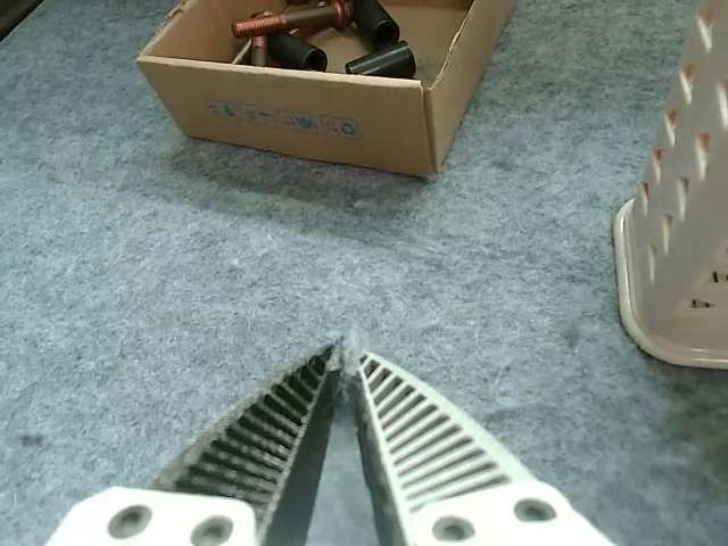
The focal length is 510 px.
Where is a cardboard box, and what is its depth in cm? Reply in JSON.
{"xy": [330, 79], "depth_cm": 20.9}
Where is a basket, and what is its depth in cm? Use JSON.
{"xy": [684, 229], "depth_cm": 13.8}
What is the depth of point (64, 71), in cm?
35.8
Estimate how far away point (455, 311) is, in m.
0.20
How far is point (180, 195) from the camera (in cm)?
26.6
